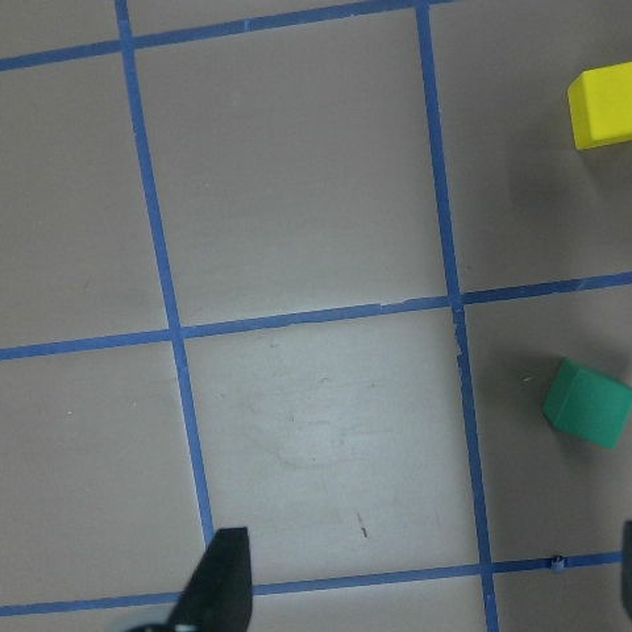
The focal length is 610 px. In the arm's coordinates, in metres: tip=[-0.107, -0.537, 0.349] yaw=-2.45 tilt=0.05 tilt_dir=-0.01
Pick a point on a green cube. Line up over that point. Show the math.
Green cube: at (589, 404)
Where the gripper would land: (419, 352)
Error right in the image ≈ 0.126 m
Error up in the image ≈ -0.034 m
Image right, in the arm's axes = (cos(yaw), sin(yaw)) = (cos(-2.45), sin(-2.45)) = (-0.770, -0.638)
Image up, in the arm's axes = (-sin(yaw), cos(yaw)) = (0.638, -0.770)
Move = error right · image right + error up · image up = 0.126 · (-0.770, -0.638) + (-0.034) · (0.638, -0.770) = (-0.119, -0.054) m
Goal = tip + move = (-0.107, -0.537) + (-0.119, -0.054) = (-0.226, -0.591) m
Distance to move = √((-0.119)² + (-0.054)²) = 0.131 m
Lined up to begin with (within 0.02 m)? 0.131 ≥ 0.02, so no
